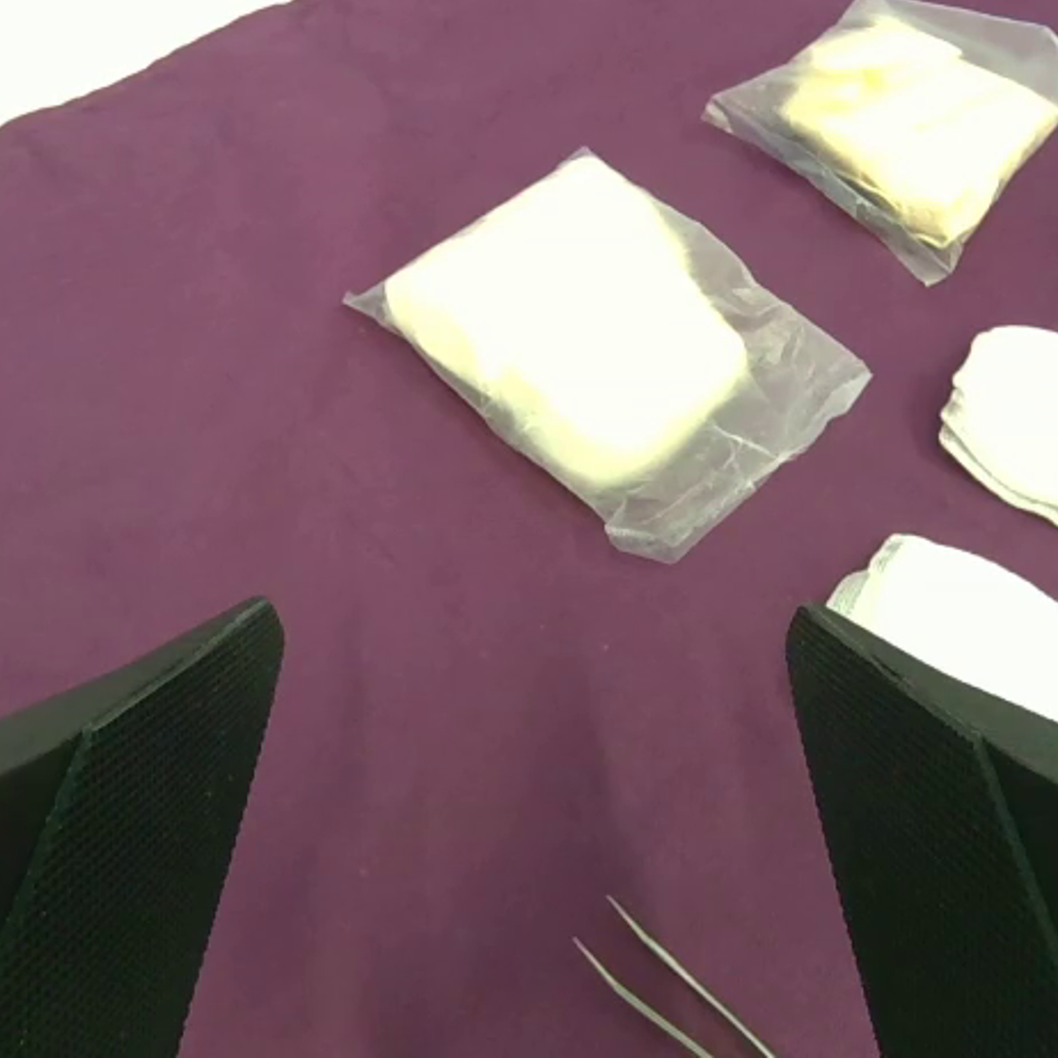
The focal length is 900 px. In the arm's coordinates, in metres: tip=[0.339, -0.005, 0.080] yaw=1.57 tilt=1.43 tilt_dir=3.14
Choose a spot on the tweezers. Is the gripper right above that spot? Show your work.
Tweezers: pixel (656, 949)
Going straight down, the gripper lands at: (530, 760)
Error right in the image ≈ 0.026 m
Error up in the image ≈ -0.040 m
Image right, in the arm's axes = (cos(yaw), sin(yaw)) = (cos(1.57), sin(1.57)) = (0.001, 1.000)
Image up, in the arm's axes = (-sin(yaw), cos(yaw)) = (-1.000, 0.001)
Move = error right × image right + error up × image up = 0.026 × (0.001, 1.000) + (-0.040) × (-1.000, 0.001) = (0.040, 0.026) m
Target = tip + move = (0.339, -0.005) + (0.040, 0.026) = (0.379, 0.021) m
Length of the move = √(0.040² + 0.026²) = 0.048 m
Lined up (within 0.02 m)? 0.048 ≥ 0.02, so no
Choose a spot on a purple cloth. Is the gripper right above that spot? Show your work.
Purple cloth: pixel (97, 411)
Going straight down, the gripper lands at: (530, 760)
Error right in the image ≈ -0.122 m
Error up in the image ≈ 0.096 m
Image right, in the arm's axes = (cos(yaw), sin(yaw)) = (cos(1.57), sin(1.57)) = (0.001, 1.000)
Image up, in the arm's axes = (-sin(yaw), cos(yaw)) = (-1.000, 0.001)
Move = error right × image right + error up × image up = -0.122 × (0.001, 1.000) + 0.096 × (-1.000, 0.001) = (-0.096, -0.122) m
Target = tip + move = (0.339, -0.005) + (-0.096, -0.122) = (0.243, -0.127) m
Length of the move = √((-0.096)² + (-0.122)²) = 0.155 m
Lined up (within 0.02 m)? 0.155 ≥ 0.02, so no
